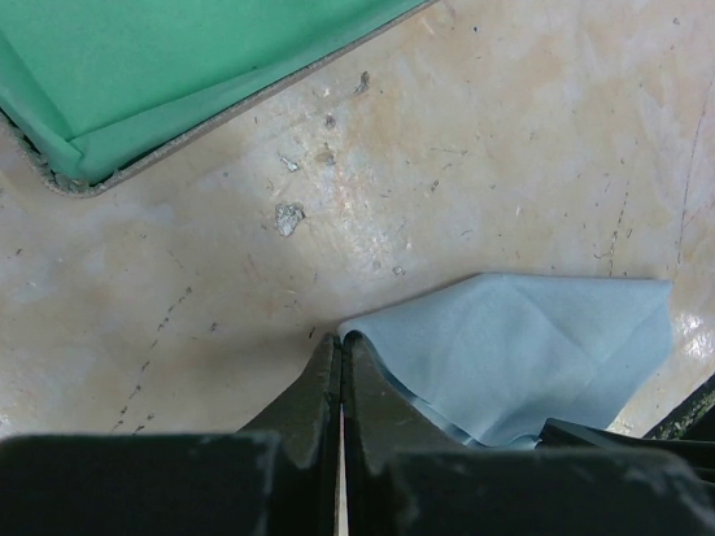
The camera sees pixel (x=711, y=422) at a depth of 26.5 cm.
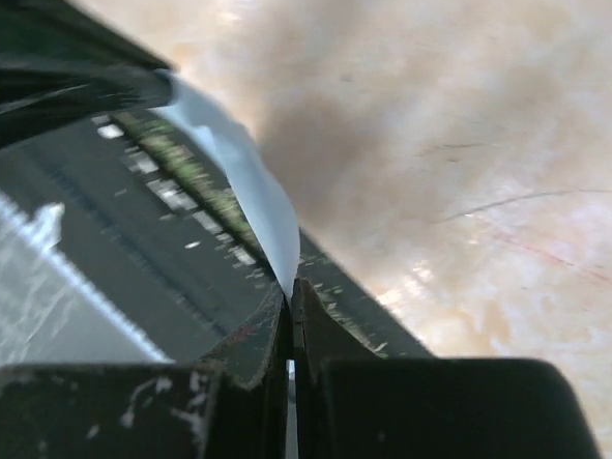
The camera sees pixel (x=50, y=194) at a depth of 29.9 cm.
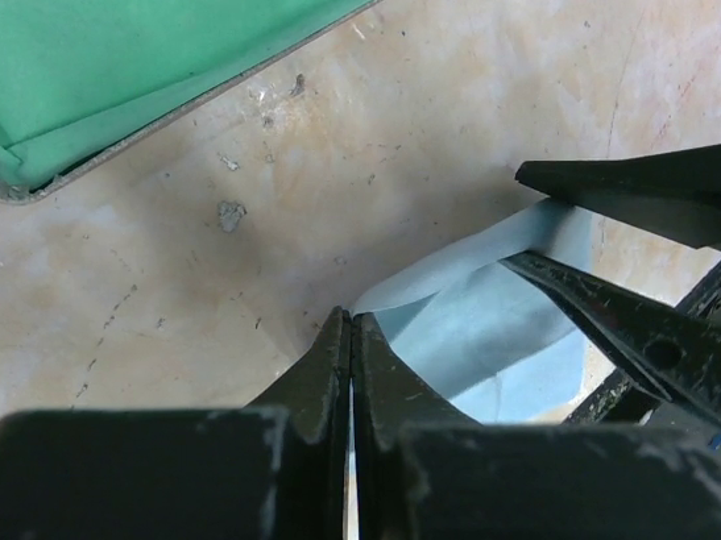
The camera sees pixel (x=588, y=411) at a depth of 25.3 cm.
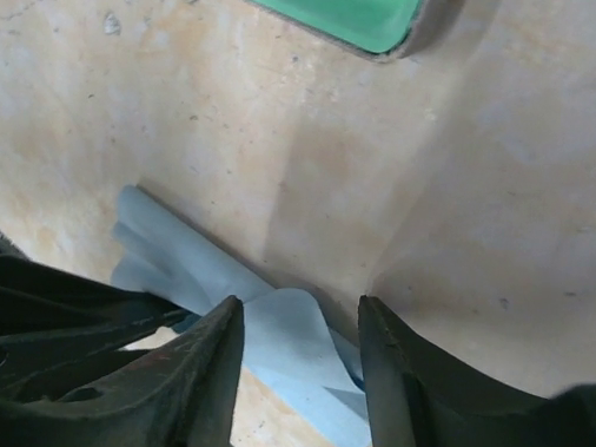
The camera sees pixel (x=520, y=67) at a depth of 10.3 cm.
